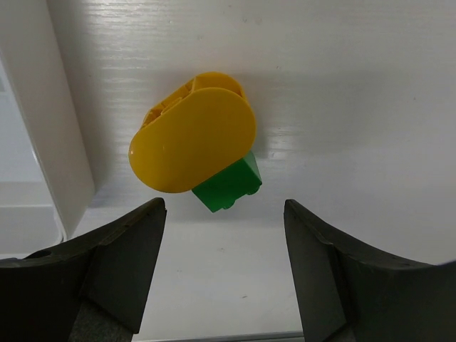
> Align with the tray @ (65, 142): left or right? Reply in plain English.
That's left.
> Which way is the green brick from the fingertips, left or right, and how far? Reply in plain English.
Probably 4mm to the right.
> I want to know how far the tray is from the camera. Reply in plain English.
I'd say 135mm.
